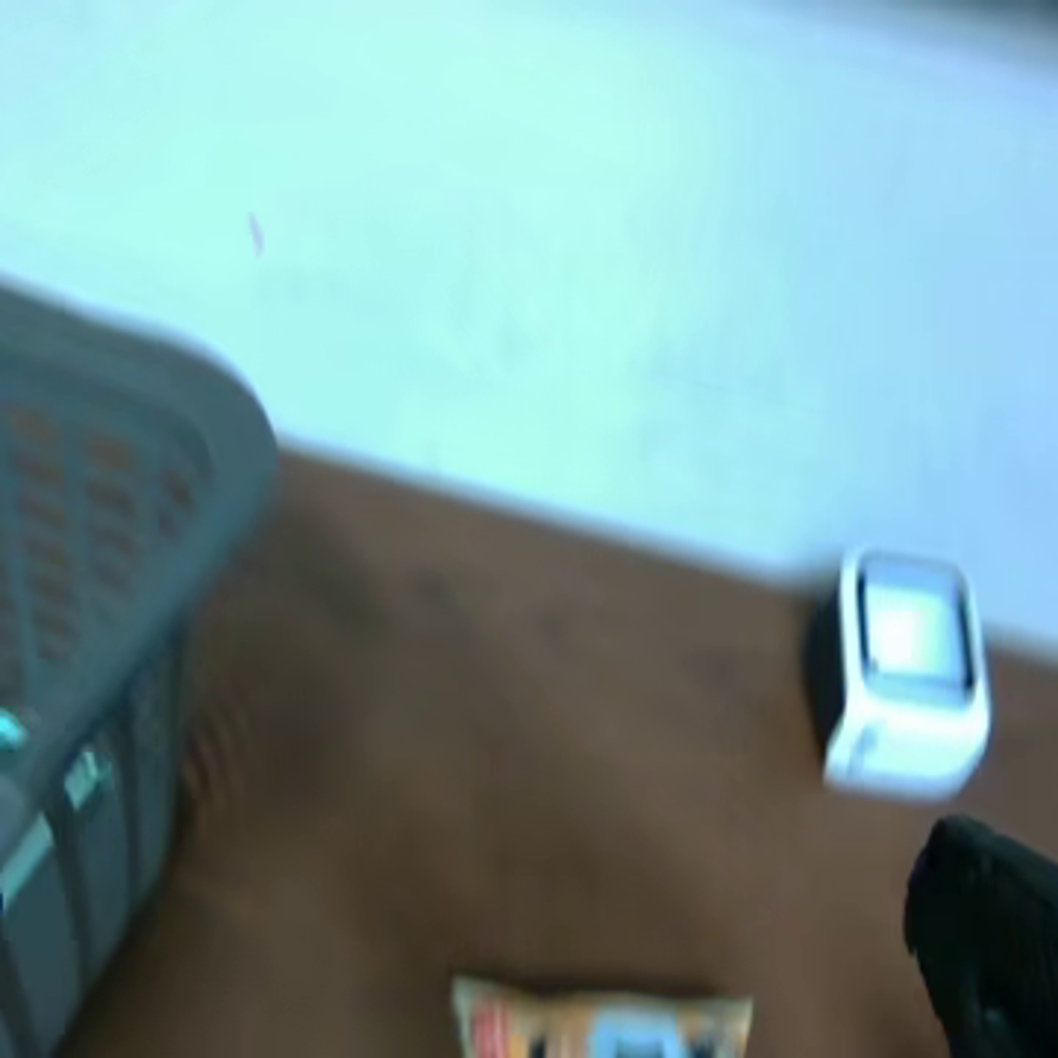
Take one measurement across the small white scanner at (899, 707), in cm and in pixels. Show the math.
True size ≈ 14.7 cm
Edge pixels: (899, 556), (899, 797)
Size in the image = 797 - 556 = 241 px
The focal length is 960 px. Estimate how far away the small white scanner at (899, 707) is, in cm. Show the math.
Depth = focal length · true size / size in the image = 960 · 14.7 / 241 = 58.6 cm
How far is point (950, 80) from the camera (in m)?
0.470
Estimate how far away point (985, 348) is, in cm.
55.4
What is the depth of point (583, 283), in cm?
59.1
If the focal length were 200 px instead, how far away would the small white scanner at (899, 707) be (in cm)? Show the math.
Depth = focal length · true size / size in the image = 200 · 14.7 / 241 = 12.2 cm
